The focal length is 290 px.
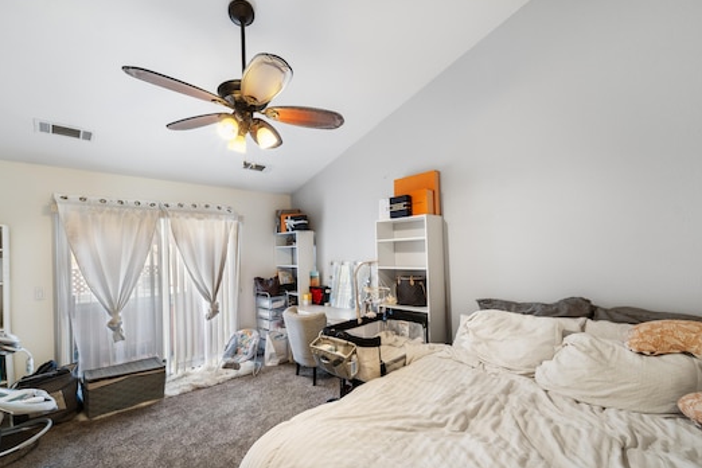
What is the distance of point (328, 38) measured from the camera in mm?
2229

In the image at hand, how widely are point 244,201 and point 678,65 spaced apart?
13.7ft

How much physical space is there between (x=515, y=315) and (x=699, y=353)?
816 millimetres

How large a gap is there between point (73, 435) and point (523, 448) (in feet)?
10.3

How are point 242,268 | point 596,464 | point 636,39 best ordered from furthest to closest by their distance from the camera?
point 242,268 → point 636,39 → point 596,464

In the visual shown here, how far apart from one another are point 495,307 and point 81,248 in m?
3.91

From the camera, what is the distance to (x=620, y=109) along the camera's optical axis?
80.2 inches

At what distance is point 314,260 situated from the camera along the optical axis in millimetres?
4230

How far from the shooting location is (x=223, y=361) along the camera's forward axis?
342cm

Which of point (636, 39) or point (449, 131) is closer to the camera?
point (636, 39)

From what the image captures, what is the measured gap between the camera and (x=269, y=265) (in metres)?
4.42

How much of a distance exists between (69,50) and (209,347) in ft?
10.4

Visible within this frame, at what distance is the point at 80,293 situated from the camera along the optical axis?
2.85 m

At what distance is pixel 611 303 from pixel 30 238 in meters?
4.89

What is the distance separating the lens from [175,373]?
330 cm

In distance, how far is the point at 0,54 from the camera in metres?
1.80

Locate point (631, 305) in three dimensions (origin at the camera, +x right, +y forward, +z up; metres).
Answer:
(1.81, 1.97, -0.48)

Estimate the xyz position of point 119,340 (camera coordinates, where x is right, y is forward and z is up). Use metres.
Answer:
(-2.50, 2.96, -1.16)

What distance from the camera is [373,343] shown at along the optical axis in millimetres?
1859

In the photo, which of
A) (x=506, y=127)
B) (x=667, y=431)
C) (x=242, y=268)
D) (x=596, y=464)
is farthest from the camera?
(x=242, y=268)

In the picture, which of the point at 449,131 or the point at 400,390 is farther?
the point at 449,131

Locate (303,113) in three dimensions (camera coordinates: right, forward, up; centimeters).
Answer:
(-29, 175, 70)

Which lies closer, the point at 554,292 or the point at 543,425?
the point at 543,425
